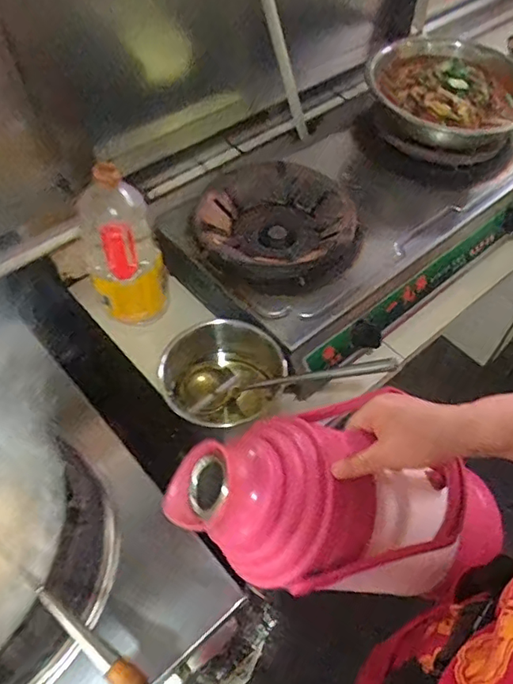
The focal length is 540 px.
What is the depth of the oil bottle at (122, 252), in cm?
81.9
